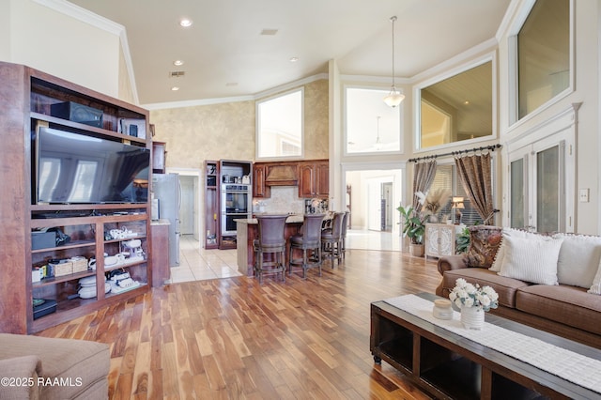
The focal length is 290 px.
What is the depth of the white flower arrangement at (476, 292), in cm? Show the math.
Opposite edges: (450, 291), (498, 305)
Physical size ≈ 30.7 cm
Size in the image = sqrt((498 - 450)^2 + (305 - 291)^2) = 50 px
Distance from the camera = focal length * physical size / size in the image = 290 * 30.7 / 50 = 178.1 cm
